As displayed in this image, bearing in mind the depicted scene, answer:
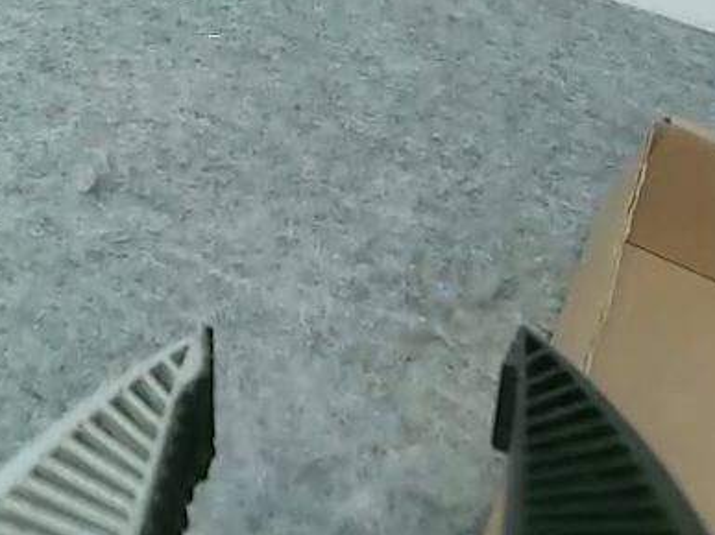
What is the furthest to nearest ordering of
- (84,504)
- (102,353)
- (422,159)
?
(422,159)
(102,353)
(84,504)

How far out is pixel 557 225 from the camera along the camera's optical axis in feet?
1.109

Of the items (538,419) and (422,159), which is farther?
(422,159)

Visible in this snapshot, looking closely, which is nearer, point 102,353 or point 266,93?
point 102,353

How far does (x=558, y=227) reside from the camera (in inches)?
13.29

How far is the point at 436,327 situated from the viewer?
292 mm

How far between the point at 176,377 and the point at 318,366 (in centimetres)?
15.8

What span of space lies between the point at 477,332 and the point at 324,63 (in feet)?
0.493

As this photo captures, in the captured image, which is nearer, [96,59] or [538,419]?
[538,419]

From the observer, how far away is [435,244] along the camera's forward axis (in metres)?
0.317

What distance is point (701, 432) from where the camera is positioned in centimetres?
29.1

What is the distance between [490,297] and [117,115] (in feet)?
0.526

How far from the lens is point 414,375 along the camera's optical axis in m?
0.275

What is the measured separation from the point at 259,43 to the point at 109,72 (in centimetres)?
7.1

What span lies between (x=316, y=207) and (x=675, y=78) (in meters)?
0.226

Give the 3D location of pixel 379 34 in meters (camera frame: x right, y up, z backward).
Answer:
(0.011, 0.112, -0.397)

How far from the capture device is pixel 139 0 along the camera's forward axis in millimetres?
371

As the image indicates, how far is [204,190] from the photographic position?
30.9cm

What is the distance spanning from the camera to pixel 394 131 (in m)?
0.353

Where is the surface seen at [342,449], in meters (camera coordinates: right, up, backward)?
(-0.005, -0.054, -0.251)

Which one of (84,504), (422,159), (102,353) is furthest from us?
(422,159)

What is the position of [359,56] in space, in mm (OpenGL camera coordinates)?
(1, 98, -382)

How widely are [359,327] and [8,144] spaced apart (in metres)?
0.146
